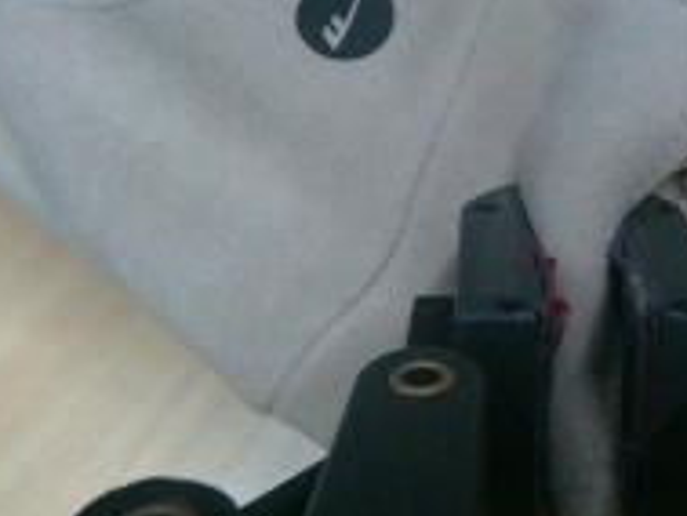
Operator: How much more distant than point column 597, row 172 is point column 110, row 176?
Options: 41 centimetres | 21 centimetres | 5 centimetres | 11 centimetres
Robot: 5 centimetres
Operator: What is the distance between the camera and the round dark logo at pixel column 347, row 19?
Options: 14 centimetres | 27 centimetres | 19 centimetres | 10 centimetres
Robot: 14 centimetres
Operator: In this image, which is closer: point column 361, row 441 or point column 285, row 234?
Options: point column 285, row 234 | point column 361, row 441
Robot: point column 361, row 441
